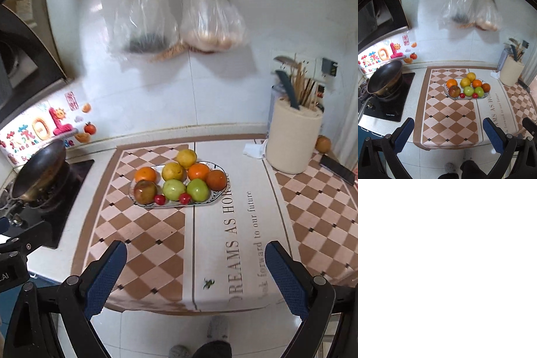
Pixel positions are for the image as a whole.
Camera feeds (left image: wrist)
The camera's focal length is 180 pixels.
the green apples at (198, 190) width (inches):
1.9
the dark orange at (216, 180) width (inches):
2.1
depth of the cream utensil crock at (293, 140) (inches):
16.9
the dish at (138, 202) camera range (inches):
18.0
